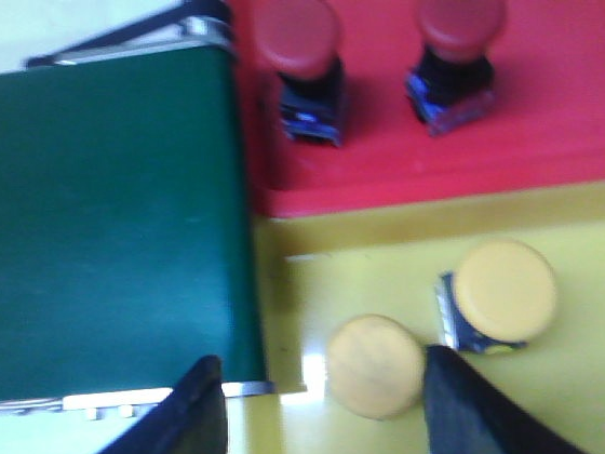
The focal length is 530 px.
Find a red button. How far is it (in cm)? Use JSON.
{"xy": [296, 31], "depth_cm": 23.2}
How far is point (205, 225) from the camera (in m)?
0.224
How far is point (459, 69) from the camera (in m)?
0.247
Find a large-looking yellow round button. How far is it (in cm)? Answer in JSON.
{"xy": [506, 292], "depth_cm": 20.0}
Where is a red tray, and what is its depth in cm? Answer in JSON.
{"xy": [579, 114], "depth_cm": 29.5}
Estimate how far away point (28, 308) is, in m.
0.221
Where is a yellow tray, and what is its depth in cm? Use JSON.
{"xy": [592, 378], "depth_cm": 26.3}
